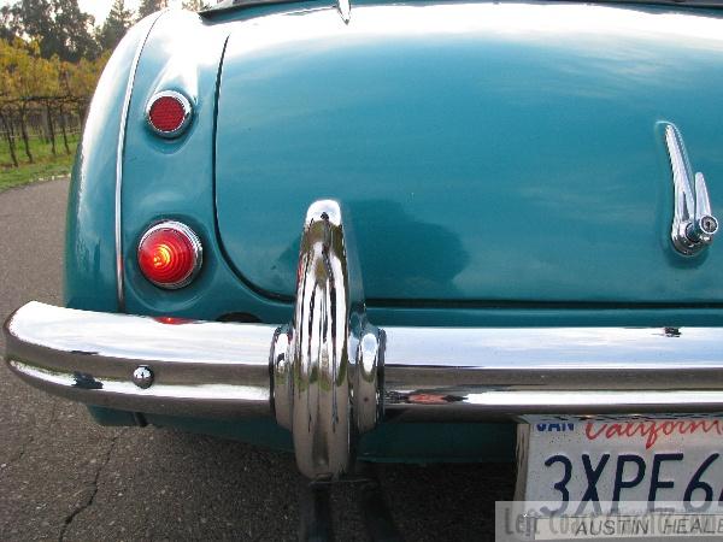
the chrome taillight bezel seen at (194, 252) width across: 0.073m
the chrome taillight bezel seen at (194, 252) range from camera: 1.090m
